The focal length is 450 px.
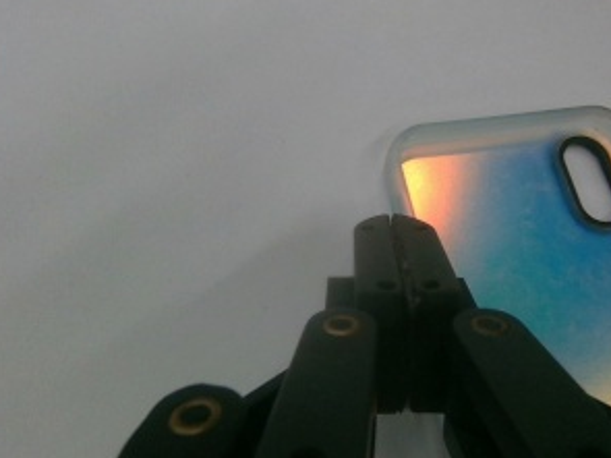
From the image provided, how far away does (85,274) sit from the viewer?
114 mm

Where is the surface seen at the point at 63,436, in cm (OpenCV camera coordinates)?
(-5.1, 4.4, 10.0)

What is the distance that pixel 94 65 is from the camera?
0.455 ft

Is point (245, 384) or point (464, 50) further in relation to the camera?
point (464, 50)

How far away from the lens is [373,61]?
0.142 m

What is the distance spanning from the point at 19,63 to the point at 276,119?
7.7cm

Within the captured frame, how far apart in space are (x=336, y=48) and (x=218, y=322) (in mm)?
92

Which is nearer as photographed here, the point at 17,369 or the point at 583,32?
the point at 17,369

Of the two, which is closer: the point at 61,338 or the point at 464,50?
the point at 61,338

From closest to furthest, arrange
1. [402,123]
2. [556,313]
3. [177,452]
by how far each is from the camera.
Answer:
1. [177,452]
2. [556,313]
3. [402,123]

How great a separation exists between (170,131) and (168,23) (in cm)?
4.1

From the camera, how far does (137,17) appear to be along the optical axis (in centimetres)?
14.7

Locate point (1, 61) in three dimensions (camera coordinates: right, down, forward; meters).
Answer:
(-0.088, -0.049, 0.139)

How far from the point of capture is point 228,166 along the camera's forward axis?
126mm

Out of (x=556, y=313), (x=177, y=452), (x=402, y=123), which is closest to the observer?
(x=177, y=452)

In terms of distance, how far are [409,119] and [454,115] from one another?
15 millimetres

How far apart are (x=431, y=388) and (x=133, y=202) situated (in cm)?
8.9

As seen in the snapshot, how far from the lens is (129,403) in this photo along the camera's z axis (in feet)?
0.337

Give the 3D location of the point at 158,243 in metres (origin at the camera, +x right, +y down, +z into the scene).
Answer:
(-0.037, 0.004, 0.117)

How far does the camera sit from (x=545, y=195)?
123 mm

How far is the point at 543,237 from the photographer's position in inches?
4.67

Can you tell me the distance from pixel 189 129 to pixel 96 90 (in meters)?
0.031

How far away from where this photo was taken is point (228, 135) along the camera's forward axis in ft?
0.426
